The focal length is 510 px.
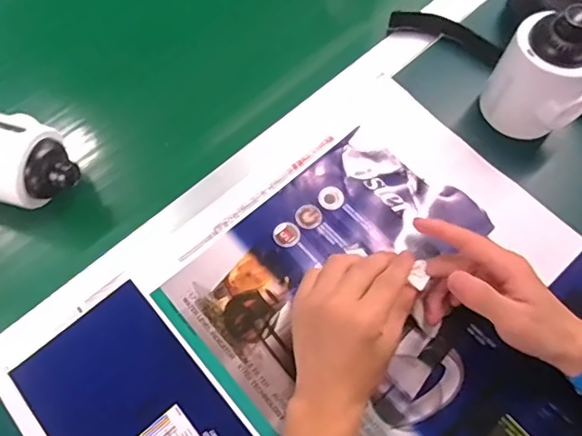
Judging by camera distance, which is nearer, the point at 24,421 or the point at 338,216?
the point at 24,421

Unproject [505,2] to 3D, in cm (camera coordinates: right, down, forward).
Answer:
(24.9, -25.2, 60.3)

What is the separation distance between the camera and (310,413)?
0.378 meters

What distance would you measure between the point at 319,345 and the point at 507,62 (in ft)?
1.027

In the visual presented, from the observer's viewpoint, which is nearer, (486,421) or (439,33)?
(486,421)

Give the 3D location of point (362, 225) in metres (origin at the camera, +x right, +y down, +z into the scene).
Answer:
(0.066, 0.007, 0.481)

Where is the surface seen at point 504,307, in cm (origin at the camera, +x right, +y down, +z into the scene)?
(15.1, 6.3, 37.5)

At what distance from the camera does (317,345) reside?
1.242 feet

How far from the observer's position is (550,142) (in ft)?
1.755

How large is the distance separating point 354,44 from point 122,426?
29.67 inches

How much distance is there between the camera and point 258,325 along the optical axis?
1.447 feet

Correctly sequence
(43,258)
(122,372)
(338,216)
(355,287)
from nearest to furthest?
(355,287) → (122,372) → (338,216) → (43,258)

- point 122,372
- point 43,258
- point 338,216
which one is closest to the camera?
point 122,372

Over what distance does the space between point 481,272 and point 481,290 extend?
0.035 metres

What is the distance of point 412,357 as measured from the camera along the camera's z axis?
1.419 ft

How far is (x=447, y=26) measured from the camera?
56.2 centimetres

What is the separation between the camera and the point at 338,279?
39.6 cm

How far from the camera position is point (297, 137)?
1.778 ft

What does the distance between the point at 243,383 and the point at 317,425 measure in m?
0.075

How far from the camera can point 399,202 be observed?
49.4cm

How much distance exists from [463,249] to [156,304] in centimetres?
25.9

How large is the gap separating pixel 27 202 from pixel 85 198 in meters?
0.072

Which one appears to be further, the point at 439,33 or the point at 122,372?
the point at 439,33
